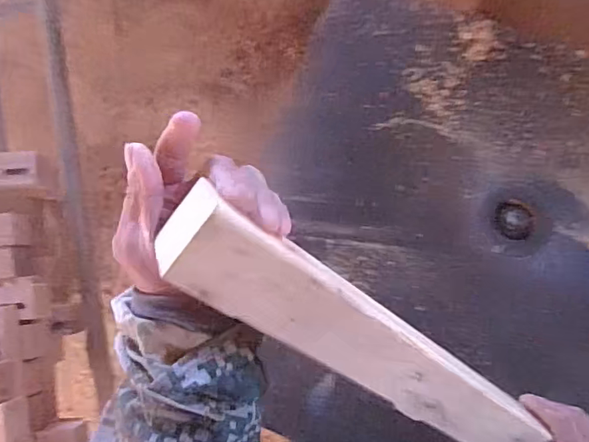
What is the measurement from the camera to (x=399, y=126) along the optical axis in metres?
0.671

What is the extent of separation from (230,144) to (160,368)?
1.234 metres

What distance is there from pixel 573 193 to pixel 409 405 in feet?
1.333

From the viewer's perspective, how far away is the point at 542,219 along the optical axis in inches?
25.28

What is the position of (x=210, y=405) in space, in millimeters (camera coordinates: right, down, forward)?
(-53, 118, 320)

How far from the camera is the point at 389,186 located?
2.150 ft

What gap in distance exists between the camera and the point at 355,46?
693mm

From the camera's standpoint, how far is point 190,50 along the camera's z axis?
5.117 ft

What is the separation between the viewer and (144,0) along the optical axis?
158.8cm

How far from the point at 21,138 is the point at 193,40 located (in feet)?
2.456

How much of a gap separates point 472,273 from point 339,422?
23.6 centimetres

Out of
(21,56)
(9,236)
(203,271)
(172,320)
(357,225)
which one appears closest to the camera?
(203,271)

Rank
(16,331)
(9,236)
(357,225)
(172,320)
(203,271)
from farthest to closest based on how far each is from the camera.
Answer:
(9,236) > (16,331) > (357,225) > (172,320) > (203,271)

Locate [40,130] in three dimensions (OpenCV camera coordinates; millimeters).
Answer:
(-441, -153, 925)

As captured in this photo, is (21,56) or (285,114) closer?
(285,114)

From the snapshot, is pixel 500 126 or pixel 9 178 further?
pixel 9 178

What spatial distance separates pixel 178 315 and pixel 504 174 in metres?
0.473

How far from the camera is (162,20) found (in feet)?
5.190

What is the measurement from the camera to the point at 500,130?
66.5 cm

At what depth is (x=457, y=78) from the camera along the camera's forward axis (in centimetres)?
68.2

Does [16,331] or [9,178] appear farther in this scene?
[9,178]

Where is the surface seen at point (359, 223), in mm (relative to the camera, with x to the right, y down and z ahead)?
(78, 6, 646)

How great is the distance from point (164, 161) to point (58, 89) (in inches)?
27.97
